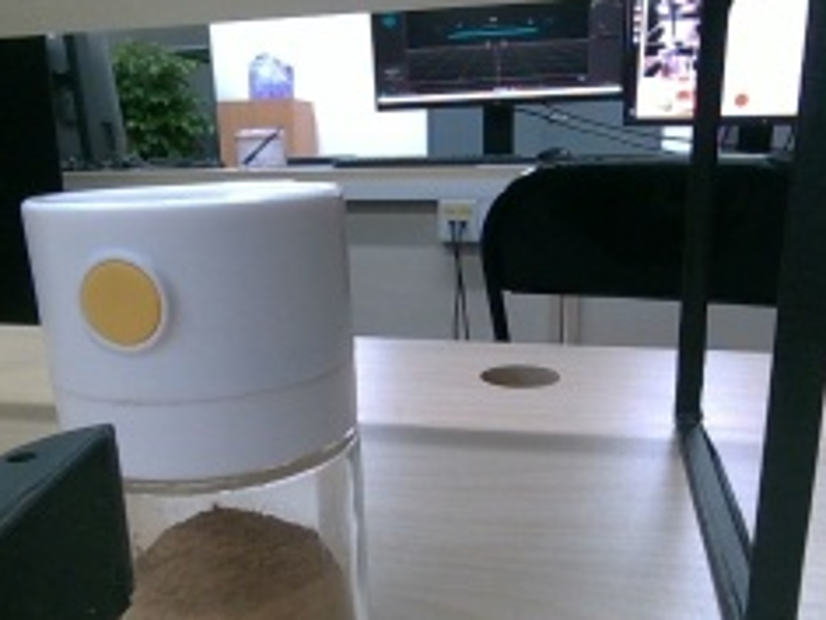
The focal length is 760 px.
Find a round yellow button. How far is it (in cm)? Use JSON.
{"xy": [120, 292], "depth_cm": 12.4}
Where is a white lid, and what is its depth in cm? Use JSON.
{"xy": [194, 274], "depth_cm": 12.4}
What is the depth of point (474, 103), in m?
1.831
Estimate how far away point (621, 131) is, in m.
1.867
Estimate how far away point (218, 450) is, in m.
0.135
